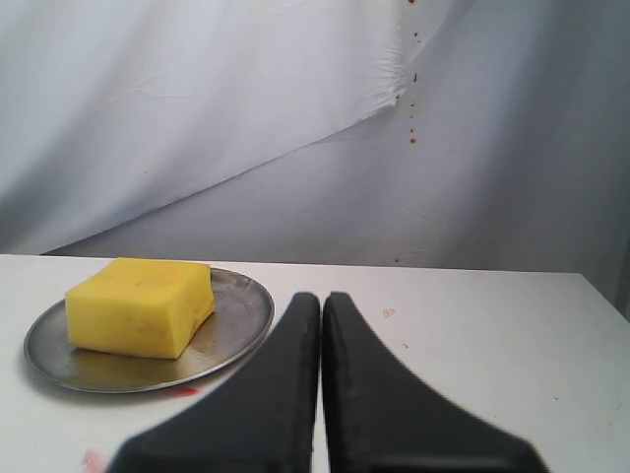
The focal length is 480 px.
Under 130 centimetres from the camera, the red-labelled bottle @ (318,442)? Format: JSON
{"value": null}

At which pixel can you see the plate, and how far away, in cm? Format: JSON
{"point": [236, 315], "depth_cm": 58.4}

